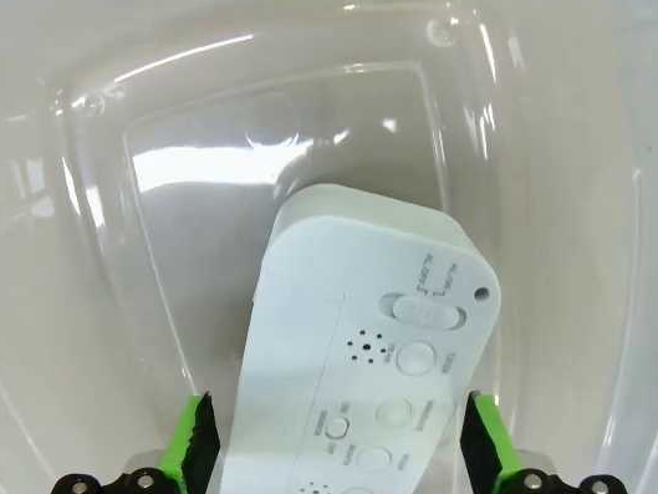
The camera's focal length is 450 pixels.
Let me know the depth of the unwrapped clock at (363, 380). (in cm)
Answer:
13.0 centimeters
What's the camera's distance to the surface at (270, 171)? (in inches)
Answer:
6.5 inches
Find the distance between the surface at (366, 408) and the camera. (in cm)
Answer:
13.3 centimeters
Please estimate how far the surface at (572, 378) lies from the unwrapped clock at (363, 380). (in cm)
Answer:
12.9 centimeters
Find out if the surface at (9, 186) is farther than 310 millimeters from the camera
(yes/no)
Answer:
no
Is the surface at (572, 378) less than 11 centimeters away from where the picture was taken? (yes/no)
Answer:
no
